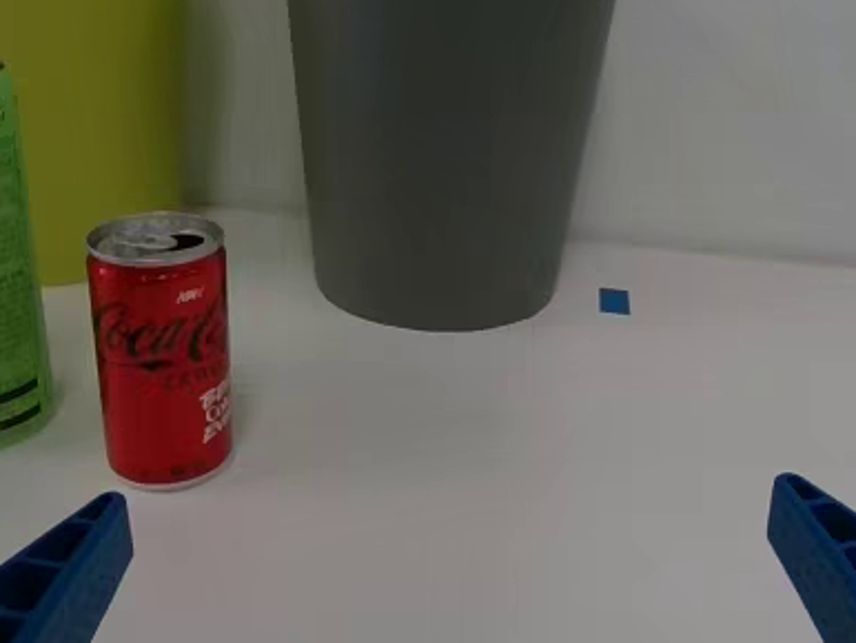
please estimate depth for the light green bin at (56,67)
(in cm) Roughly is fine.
48
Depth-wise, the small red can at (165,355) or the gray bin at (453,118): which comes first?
small red can
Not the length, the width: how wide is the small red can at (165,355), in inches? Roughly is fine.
2
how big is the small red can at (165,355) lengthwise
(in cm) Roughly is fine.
11
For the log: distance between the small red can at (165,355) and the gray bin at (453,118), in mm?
197
